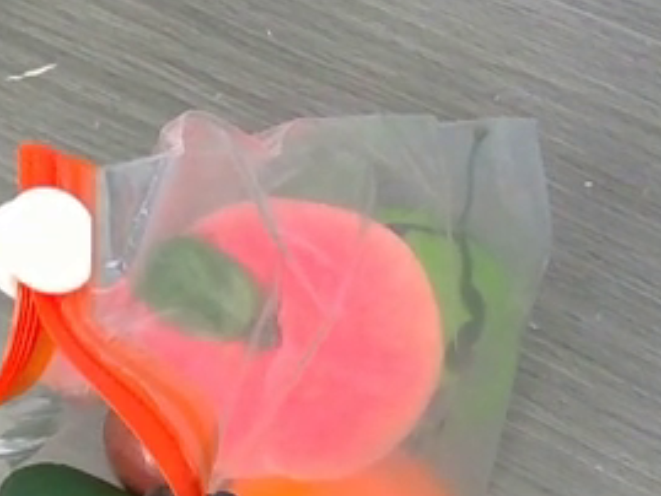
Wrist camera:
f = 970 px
Question: Tell me the distance between the spot at pixel x=573, y=470 and the spot at pixel x=332, y=72. (Unit: centimetres)
Answer: roughly 20 centimeters

Question: What is the distance between the camera and the spot at pixel x=332, y=72? (Unit: centimetres)
Answer: roughly 45 centimeters

Question: Say how far the spot at pixel x=409, y=18 is from the spot at pixel x=438, y=82. (Unit: centimetres)
Answer: roughly 3 centimeters

Question: Find the real distance, not the image one, between the spot at pixel x=652, y=430 and the spot at pixel x=382, y=163. (Unit: centimetres)
Answer: roughly 16 centimeters

Question: How far off is the spot at pixel x=40, y=8 from whoever took this picture? (Unit: centimetres)
Answer: roughly 46 centimeters

Question: I want to know how far the spot at pixel x=409, y=18 is from the camera. (Unit: centimetres)
Answer: roughly 45 centimeters

